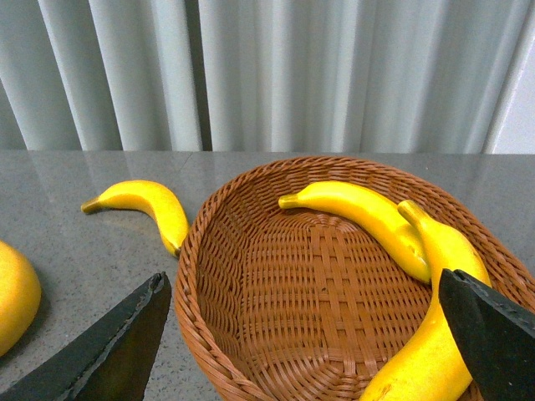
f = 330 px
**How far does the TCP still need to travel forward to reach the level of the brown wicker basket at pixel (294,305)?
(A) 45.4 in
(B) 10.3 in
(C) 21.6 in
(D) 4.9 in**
D

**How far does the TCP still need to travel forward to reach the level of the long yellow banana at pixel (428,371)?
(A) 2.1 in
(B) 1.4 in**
B

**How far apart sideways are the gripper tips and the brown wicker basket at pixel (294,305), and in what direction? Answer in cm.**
1.4 cm right

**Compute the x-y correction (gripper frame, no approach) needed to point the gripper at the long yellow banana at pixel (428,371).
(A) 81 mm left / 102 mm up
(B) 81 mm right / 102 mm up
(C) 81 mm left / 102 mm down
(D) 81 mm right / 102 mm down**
D

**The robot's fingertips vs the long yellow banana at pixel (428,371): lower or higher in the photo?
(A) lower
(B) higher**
B

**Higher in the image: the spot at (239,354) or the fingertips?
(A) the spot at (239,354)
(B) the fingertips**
B

